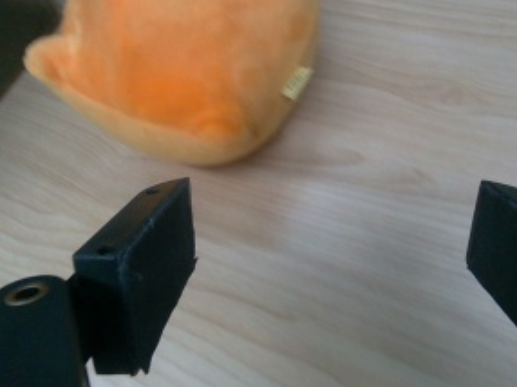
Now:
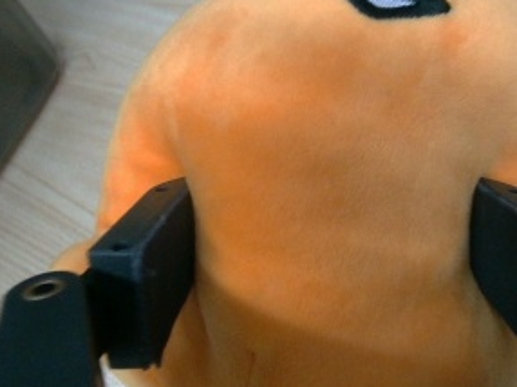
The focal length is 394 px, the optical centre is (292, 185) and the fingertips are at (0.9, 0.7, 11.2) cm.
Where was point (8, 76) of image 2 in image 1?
[24, 24]
